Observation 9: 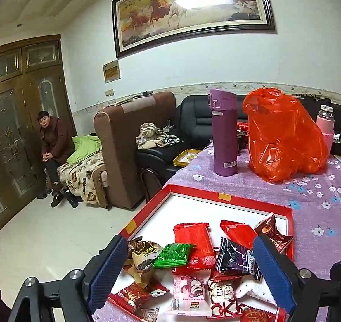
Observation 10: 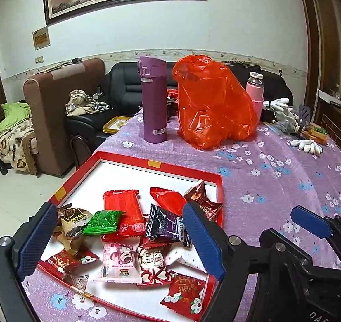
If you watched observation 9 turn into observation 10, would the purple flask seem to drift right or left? Left.
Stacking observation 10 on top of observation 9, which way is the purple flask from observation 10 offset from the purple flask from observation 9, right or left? Left.
